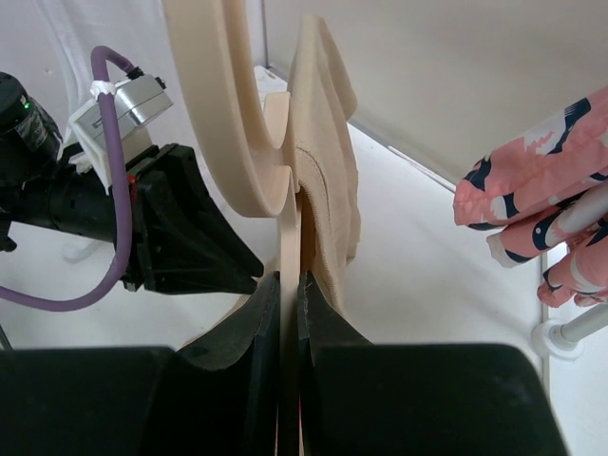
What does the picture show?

A black gripper holds a thin beige item beside beige cloth, with another black robot gripper on the left and patterned fabric on the right, over a white surface.

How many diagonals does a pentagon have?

A pentagon has five diagonals.

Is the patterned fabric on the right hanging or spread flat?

It is bunched up and hanging on white bars.

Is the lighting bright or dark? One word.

Bright

Estimate depth: the surface at (424, 71). Measure in centimeters. Roughly is fine. Spell it out.

sixty-two centimetres

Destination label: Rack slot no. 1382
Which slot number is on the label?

Slot no. 1382

Guess how far the point at (223, 124) is from the lens. Measure in centimeters. Roughly is fine. Spell it out.

seven centimetres

